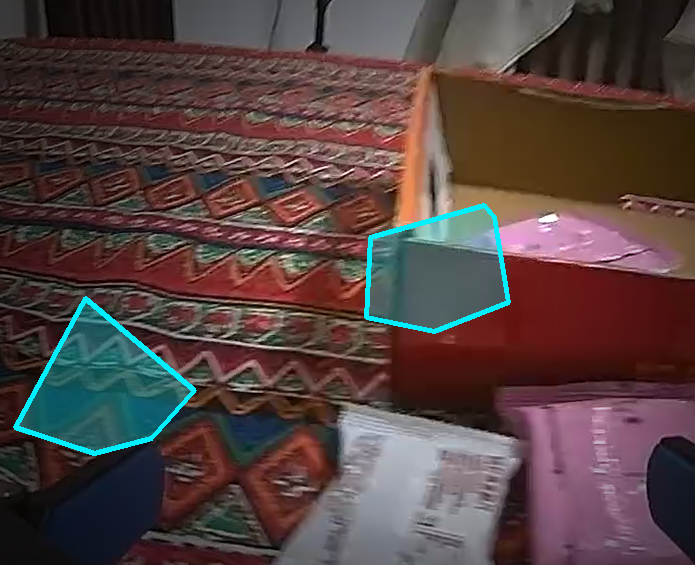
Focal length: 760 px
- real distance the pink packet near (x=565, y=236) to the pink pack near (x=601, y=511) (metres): 0.180
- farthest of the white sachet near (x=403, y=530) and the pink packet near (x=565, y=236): pink packet
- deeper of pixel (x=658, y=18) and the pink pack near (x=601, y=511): pixel (x=658, y=18)
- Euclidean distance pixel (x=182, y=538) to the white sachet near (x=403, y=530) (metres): 0.067
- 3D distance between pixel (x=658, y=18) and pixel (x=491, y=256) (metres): 1.122
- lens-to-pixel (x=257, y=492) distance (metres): 0.239
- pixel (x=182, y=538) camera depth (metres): 0.221
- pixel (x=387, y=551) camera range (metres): 0.211
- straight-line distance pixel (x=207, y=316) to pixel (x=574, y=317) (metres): 0.157
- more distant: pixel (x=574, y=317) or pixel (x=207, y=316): pixel (x=207, y=316)
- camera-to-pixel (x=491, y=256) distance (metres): 0.242
